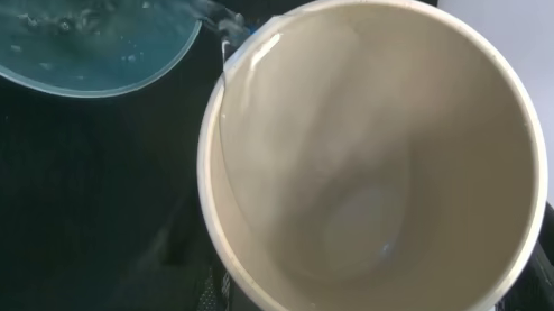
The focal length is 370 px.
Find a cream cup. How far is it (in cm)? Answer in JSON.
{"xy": [374, 165], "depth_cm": 12.0}
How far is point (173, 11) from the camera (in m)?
0.132
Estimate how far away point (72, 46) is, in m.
0.152
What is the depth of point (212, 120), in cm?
7.3
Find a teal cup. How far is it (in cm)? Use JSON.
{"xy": [75, 19], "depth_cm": 16.7}
